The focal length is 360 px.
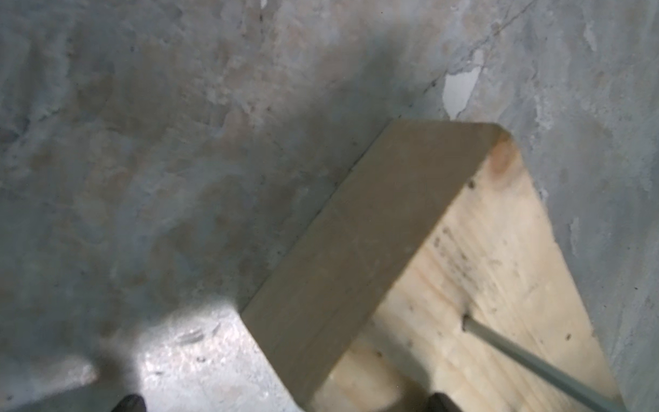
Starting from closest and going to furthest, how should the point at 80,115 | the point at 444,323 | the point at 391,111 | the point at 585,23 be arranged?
the point at 80,115, the point at 444,323, the point at 391,111, the point at 585,23

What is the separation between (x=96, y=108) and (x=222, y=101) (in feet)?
0.097

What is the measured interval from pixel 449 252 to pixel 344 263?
0.026 meters

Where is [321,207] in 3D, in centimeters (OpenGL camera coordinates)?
(-0.3, -0.1, -11.5)

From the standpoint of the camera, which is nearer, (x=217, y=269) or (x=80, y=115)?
(x=80, y=115)

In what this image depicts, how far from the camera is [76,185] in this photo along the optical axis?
0.250 ft

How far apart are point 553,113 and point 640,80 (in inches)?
2.98

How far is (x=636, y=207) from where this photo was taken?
245 mm

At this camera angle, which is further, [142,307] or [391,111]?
[391,111]

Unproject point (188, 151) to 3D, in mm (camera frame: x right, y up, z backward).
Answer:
(-36, 13, -89)

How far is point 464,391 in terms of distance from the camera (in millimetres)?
106

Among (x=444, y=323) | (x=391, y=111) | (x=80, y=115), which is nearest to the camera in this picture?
(x=80, y=115)

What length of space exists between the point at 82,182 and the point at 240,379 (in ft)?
0.238

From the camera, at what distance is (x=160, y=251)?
9.0 centimetres

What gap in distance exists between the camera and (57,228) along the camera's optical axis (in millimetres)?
76

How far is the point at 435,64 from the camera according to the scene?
129 millimetres

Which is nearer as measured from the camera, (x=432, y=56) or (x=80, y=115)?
(x=80, y=115)

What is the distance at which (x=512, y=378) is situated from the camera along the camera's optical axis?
0.384ft

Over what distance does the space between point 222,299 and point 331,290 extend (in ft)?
0.110

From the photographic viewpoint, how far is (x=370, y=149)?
120mm

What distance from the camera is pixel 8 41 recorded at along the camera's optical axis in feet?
0.211

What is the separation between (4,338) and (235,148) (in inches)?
2.71

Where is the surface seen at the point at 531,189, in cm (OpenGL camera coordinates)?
(5.1, 0.4, -10.0)
